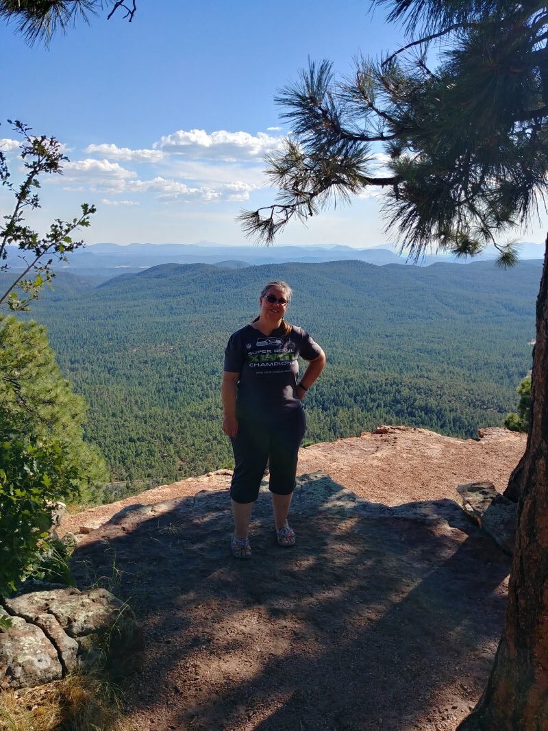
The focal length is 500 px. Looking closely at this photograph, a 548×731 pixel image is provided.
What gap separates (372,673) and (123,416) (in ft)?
188

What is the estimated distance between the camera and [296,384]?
3.09 meters

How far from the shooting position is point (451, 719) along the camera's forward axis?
2.00 meters

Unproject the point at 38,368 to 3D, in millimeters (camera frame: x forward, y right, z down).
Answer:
(9797, -4646, 68)

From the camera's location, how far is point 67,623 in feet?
6.96

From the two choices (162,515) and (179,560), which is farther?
(162,515)

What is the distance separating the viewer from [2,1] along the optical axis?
8.38 ft

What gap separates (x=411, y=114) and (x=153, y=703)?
4.56 meters

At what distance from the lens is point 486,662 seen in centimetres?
233

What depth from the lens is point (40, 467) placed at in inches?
88.7

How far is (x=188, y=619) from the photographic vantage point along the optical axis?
8.14ft

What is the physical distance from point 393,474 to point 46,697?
5405mm

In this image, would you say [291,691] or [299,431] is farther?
[299,431]

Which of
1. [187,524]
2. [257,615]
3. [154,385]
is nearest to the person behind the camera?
[257,615]

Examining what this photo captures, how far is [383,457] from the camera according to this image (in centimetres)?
736

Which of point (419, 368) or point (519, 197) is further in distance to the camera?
point (419, 368)

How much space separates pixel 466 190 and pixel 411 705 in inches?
154

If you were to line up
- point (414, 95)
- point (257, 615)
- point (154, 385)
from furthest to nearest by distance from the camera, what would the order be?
point (154, 385) > point (414, 95) > point (257, 615)

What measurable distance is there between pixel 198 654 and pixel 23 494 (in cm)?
106

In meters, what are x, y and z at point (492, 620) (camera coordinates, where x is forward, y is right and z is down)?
(2.67, 1.18, 1.37)

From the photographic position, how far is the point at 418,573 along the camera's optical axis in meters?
3.06

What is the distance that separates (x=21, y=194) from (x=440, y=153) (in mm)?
3186

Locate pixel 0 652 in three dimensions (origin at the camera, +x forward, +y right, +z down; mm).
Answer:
(1863, -1028, 1078)
